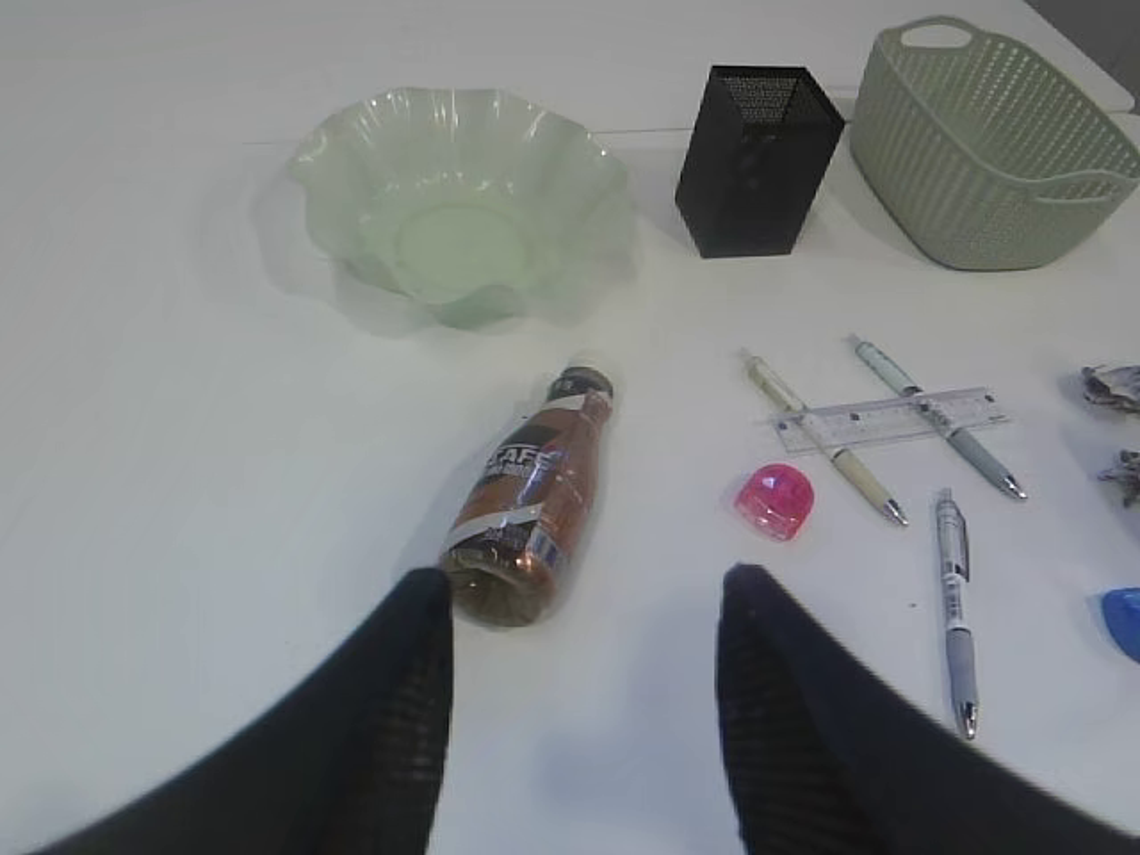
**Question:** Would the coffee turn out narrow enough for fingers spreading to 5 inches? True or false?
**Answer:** true

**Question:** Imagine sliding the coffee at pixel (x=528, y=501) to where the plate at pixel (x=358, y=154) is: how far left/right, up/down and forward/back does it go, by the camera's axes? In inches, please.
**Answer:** left 4.8 / up 8.3 / forward 7.1

